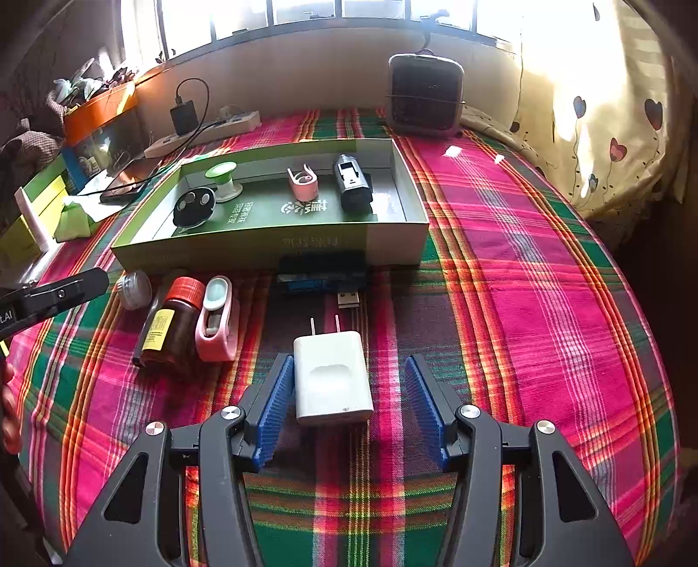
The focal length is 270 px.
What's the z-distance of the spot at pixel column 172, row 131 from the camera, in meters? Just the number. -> 0.484
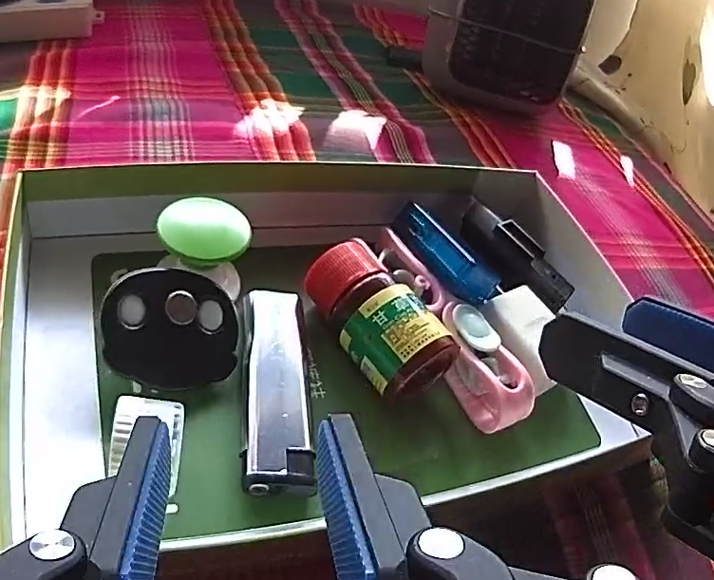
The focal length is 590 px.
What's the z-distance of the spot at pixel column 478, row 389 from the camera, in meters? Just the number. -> 0.206
